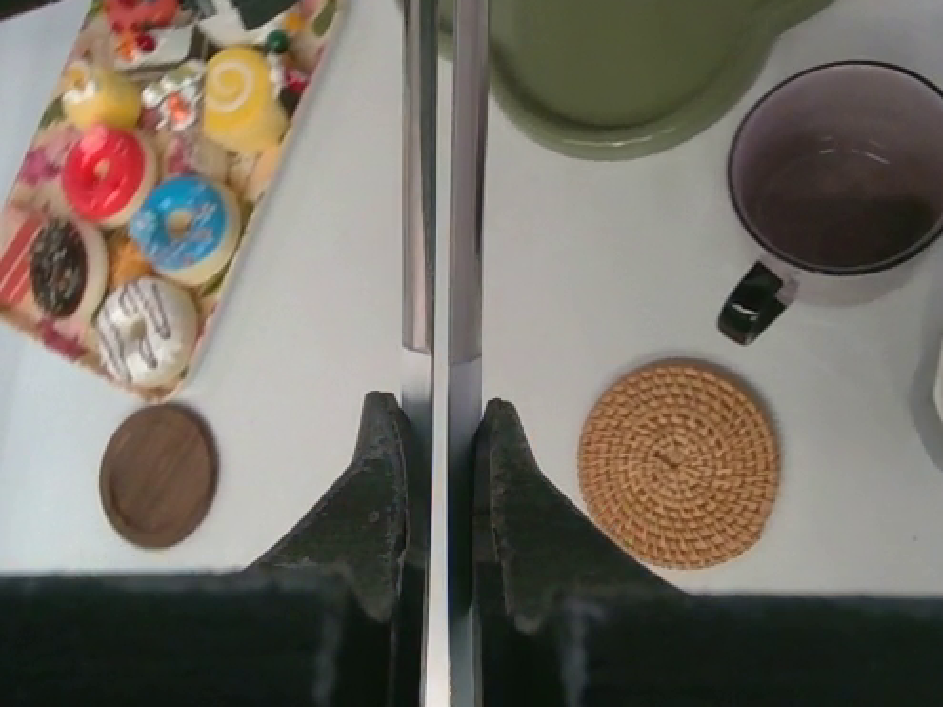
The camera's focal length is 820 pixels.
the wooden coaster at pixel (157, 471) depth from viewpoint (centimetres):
52
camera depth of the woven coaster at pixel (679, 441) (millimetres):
404
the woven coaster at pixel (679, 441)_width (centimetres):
10
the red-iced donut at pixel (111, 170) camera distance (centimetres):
54
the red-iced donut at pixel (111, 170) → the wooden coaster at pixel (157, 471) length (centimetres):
20
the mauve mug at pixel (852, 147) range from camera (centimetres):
39
